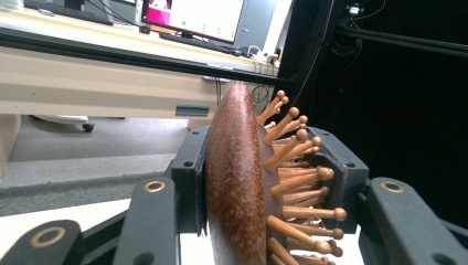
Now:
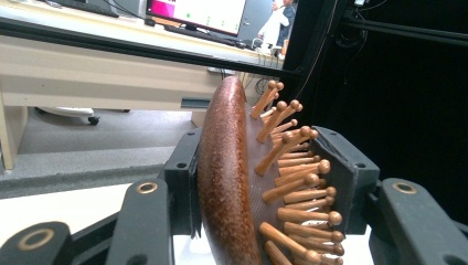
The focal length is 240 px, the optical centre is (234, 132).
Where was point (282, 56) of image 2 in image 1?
[277, 64]
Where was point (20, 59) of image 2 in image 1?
[10, 66]
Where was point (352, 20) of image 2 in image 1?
[347, 29]
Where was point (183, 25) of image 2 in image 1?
[179, 33]
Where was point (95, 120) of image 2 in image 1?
[89, 127]
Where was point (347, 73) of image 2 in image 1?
[342, 81]
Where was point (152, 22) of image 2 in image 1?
[147, 30]
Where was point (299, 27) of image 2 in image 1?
[294, 35]
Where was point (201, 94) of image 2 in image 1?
[196, 102]
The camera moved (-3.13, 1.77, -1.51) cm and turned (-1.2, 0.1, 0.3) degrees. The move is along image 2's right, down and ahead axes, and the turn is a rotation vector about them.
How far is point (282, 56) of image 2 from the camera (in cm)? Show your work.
Match in image 1: (277, 64)
Lens distortion: small
With the camera's turn undone = (277, 64) rotated by (1.2, -0.1, -0.3) degrees = (276, 58)
Parallax in x = 276 - 282 = -6 px, too small to triangulate
Depth ~ 157.8 cm
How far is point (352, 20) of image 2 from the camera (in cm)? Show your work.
Match in image 1: (347, 29)
Lens distortion: small
With the camera's turn undone = (347, 29) rotated by (1.2, -0.1, -0.3) degrees = (347, 22)
Parallax in x = 347 - 352 = -5 px, too small to triangulate
Depth ~ 117.9 cm
